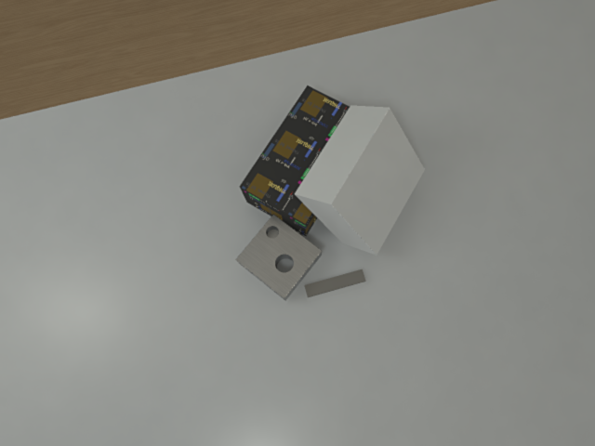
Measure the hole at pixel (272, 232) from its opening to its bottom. 0.013 metres.
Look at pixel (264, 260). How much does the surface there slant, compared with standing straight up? 90°.
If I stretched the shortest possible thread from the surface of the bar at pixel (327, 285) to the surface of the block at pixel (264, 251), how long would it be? 0.006 metres.
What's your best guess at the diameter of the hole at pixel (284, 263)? 0.019 metres.
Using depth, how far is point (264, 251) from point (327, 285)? 0.074 metres.
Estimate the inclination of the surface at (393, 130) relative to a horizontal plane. 54°.
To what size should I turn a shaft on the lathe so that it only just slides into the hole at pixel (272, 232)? 0.013 metres.
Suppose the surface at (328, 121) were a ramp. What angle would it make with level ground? 0°.
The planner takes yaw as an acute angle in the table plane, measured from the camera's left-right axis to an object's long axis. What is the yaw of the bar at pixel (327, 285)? 15°.
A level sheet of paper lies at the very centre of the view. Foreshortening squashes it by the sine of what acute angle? 74°.
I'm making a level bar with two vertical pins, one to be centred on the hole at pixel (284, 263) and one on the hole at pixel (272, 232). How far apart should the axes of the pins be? 0.035 metres.
